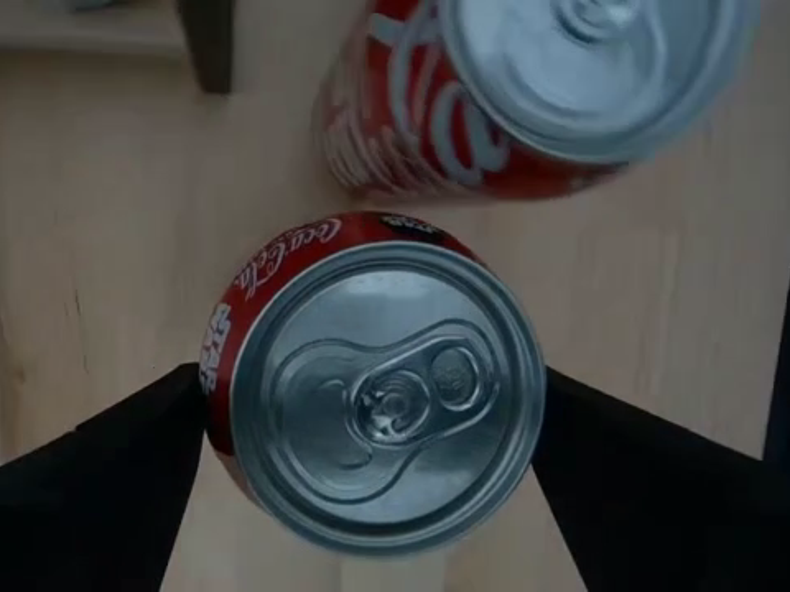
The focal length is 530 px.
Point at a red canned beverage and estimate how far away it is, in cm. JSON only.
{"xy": [372, 379], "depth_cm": 9.2}
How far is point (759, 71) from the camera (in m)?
0.229
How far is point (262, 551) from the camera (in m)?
0.230
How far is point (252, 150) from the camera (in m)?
0.206
